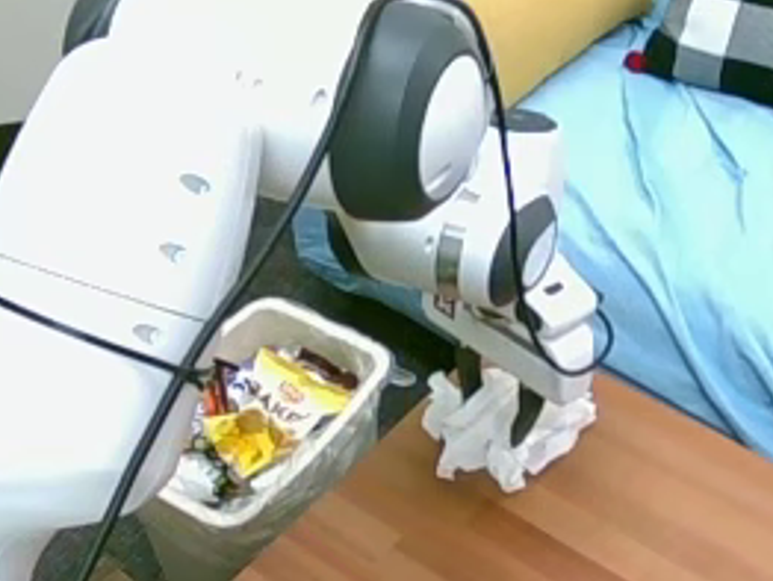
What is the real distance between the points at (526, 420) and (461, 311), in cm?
12.4
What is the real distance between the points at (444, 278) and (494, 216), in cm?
6.5
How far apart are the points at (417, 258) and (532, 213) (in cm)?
9.8
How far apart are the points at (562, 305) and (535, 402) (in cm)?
13.0
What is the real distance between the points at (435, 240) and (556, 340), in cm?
16.9
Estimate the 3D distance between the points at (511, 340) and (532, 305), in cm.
7.2
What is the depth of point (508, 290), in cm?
92.4
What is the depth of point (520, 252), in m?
0.91
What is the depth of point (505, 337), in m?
1.08
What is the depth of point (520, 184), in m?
0.93
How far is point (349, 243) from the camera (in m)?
0.94
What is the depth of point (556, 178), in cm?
97.9
